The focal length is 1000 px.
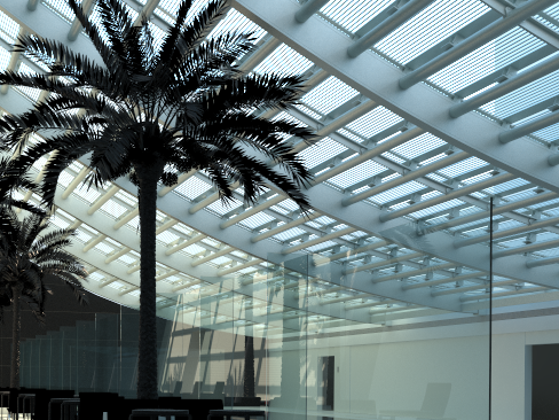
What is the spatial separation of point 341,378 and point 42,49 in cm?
639

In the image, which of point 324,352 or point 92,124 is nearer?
point 324,352

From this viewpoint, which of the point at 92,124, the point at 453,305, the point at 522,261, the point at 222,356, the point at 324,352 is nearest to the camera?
the point at 453,305

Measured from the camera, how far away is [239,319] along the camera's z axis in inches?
561

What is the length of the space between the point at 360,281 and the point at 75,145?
17.4 feet

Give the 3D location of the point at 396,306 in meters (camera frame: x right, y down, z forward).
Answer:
(1.14, 0.94, 9.77)

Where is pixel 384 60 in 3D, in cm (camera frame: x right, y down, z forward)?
(160, -226, 1617)

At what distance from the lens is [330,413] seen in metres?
11.0

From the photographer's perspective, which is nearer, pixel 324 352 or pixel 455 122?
pixel 324 352

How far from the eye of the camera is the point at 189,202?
27.5 m

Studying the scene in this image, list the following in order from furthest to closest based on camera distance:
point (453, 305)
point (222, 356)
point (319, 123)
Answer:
point (319, 123), point (222, 356), point (453, 305)

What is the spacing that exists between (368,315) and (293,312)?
1.68 meters

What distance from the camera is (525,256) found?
23.6 meters

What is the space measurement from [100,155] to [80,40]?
822cm

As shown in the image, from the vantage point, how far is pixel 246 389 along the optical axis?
13.8 metres

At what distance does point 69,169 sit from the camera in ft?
96.9

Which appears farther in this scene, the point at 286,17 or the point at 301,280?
the point at 286,17

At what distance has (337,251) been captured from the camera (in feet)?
36.8

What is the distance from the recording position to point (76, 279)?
34360 mm

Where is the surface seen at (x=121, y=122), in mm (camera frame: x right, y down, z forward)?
(-2127, -1162, 13693)

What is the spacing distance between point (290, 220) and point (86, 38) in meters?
7.08

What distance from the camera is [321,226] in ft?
84.5

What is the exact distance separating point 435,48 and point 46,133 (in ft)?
44.8
